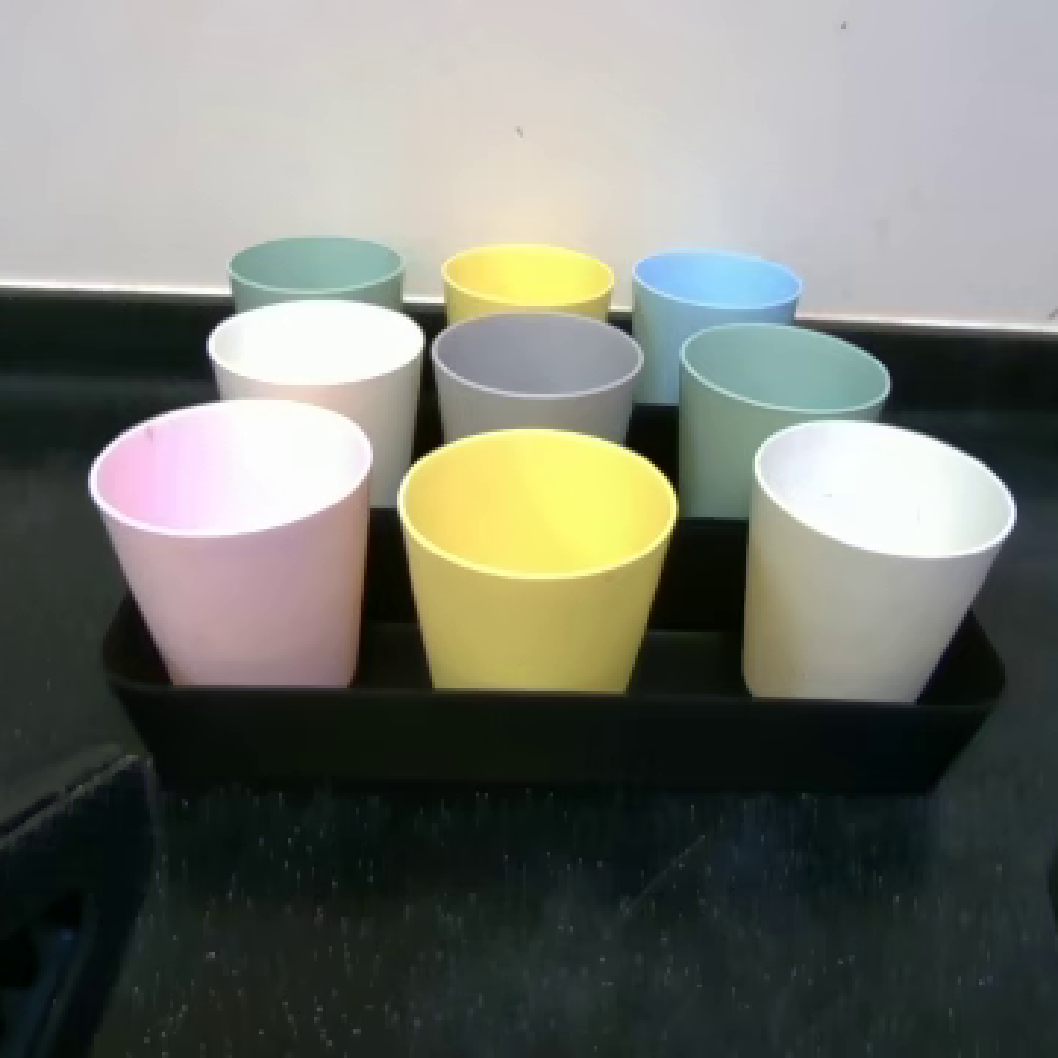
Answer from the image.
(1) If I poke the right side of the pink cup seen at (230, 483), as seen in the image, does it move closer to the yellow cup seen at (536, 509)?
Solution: no
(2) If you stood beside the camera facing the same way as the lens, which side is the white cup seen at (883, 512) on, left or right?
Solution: right
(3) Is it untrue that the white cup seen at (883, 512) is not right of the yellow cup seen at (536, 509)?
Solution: yes
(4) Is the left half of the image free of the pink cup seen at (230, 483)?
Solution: no
